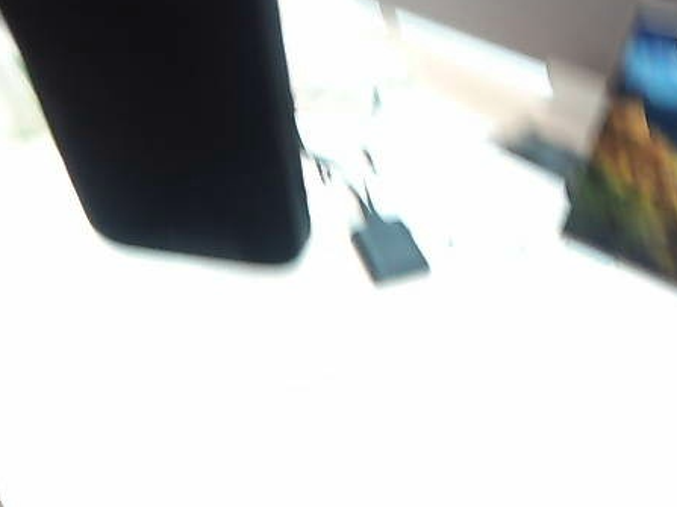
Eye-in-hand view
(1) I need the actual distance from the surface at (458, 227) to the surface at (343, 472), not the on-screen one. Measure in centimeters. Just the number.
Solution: 27.9
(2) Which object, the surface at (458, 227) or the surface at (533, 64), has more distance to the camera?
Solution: surface at (533, 64)
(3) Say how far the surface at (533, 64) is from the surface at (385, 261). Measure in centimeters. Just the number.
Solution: 36.2
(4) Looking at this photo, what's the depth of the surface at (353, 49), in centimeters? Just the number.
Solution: 96.9
